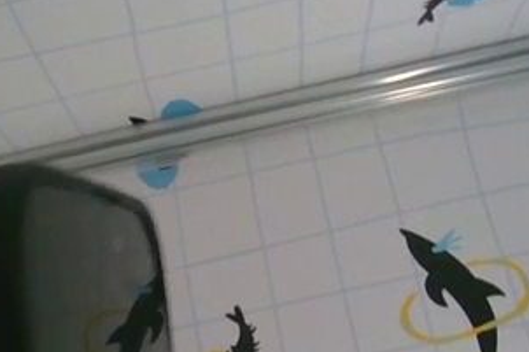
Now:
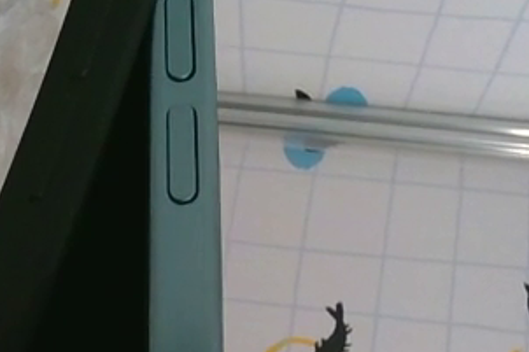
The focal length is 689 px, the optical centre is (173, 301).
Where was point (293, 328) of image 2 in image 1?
[201, 345]
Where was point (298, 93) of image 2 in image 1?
[133, 120]
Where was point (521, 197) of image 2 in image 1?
[371, 148]
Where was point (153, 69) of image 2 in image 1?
moved
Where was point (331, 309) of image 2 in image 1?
[231, 314]
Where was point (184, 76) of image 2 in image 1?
moved
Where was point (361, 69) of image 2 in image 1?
[180, 81]
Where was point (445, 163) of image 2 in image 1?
[292, 139]
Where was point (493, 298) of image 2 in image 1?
[375, 253]
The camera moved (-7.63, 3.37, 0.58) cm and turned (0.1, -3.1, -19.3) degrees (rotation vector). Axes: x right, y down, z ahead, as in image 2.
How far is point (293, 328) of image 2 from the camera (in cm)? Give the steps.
Match in image 1: (201, 345)
Lens distortion: small
Corrected for the turn = (201, 345) rotated by (-0.1, 3.1, 19.3) degrees = (221, 359)
Parallax in x = 221 - 293 = -72 px
Pixels from centre = 221 - 173 = 48 px
Depth = (focal length * move right - pixels from centre * move ahead) / parallax = (689 * (-7.63) - 48 * 0.58) / (-72) = (-5257.07 - 27.84) / (-72) = -5284.91 / (-72) = 73.4 cm
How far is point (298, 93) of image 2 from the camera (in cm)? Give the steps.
Match in image 1: (133, 120)
Lens distortion: small
Corrected for the turn = (133, 120) rotated by (-0.1, 3.1, 19.3) degrees = (231, 124)
Parallax in x = 231 - 298 = -67 px
Pixels from centre = 231 - 173 = 58 px
Depth = (focal length * move right - pixels from centre * move ahead) / parallax = (689 * (-7.63) - 58 * 0.58) / (-67) = (-5257.07 - 33.64) / (-67) = -5290.71 / (-67) = 79.0 cm
